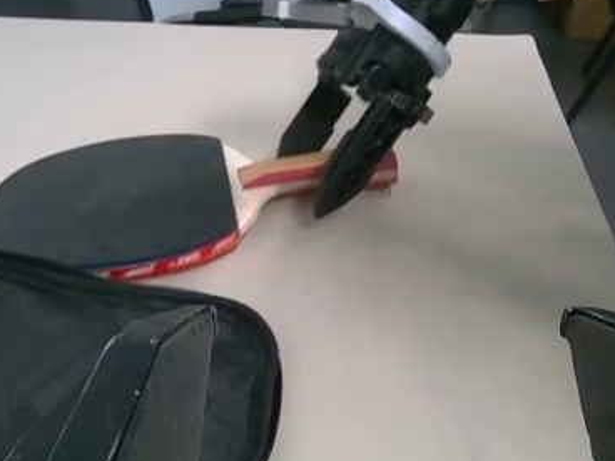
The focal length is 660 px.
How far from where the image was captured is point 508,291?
34.9 centimetres

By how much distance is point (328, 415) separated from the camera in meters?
0.287

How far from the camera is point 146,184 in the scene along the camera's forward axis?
0.422m

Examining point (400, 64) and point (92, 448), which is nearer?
point (92, 448)

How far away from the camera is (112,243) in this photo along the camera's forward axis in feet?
1.210

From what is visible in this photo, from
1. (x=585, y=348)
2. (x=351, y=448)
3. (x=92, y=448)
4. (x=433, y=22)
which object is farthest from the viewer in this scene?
(x=433, y=22)

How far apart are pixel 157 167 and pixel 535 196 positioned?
0.248 meters

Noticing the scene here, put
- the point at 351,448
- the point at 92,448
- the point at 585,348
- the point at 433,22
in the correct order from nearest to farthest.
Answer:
the point at 92,448 → the point at 585,348 → the point at 351,448 → the point at 433,22

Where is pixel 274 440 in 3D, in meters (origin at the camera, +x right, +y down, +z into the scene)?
(-0.013, 0.082, 0.252)

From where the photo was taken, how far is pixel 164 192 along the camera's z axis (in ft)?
1.352

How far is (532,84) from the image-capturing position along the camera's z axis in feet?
1.927

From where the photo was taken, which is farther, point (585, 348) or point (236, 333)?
point (236, 333)

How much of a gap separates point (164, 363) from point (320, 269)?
297 mm

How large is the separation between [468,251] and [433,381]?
0.105 metres

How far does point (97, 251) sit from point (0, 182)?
149mm

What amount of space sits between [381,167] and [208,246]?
0.424 feet

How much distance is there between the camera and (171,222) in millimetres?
385

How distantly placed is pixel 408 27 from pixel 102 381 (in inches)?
12.79

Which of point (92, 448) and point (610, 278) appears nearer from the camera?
point (92, 448)

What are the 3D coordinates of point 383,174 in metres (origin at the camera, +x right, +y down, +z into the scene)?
(0.049, -0.036, 0.429)

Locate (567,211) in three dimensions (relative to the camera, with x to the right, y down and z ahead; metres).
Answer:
(0.165, -0.012, 0.412)

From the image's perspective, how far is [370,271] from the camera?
1.213ft

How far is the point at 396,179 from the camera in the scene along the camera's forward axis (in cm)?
43.4
